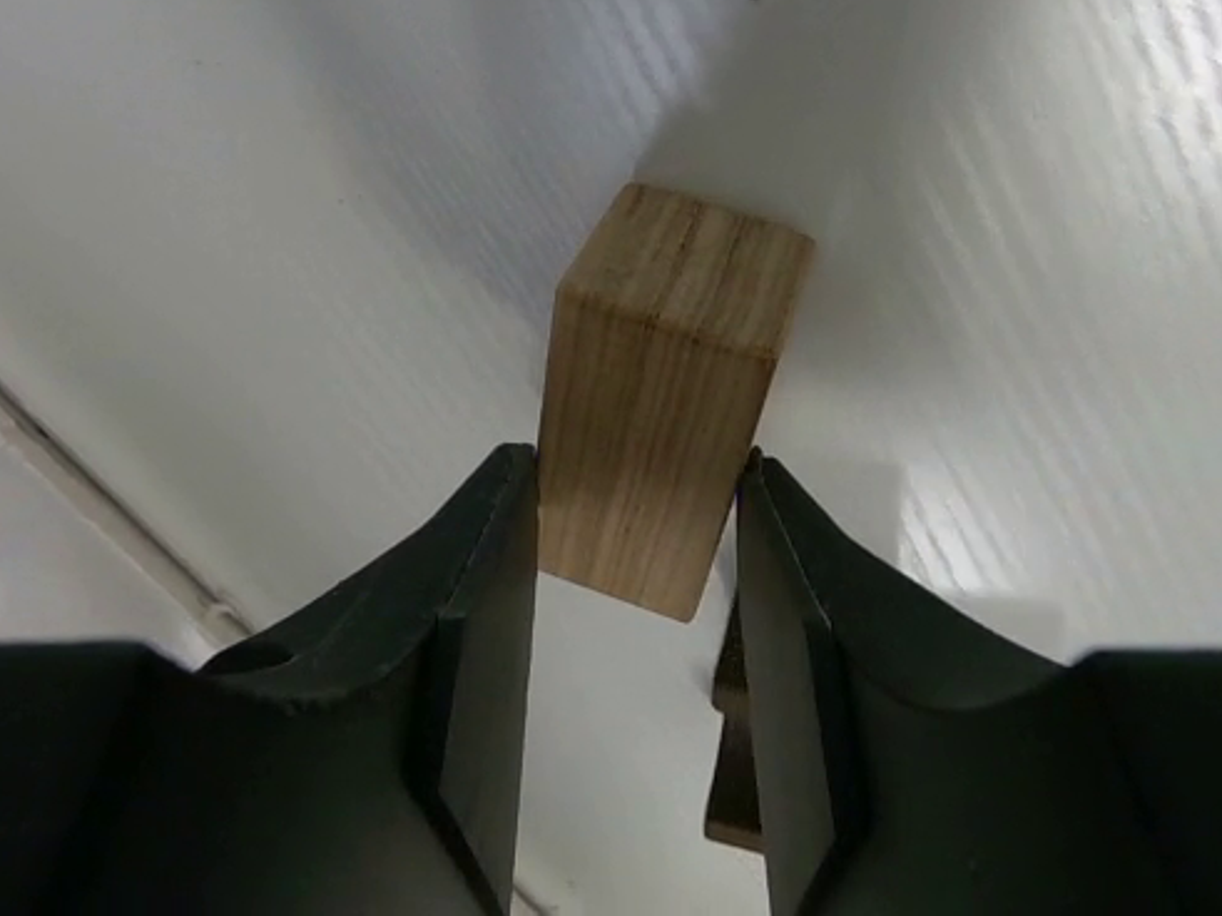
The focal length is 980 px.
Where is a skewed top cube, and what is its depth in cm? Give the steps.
Location: (703, 270)
Endpoints: (592, 237), (794, 299)
Span in the image = √((794 − 592)² + (299 − 237)²) = 211 px
Physical span ≈ 2.8 cm
Depth = focal length × physical span ÷ span in the image = 980 × 2.8 ÷ 211 = 13.0 cm
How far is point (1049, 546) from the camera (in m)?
0.173
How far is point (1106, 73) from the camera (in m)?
0.123
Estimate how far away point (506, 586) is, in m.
0.110
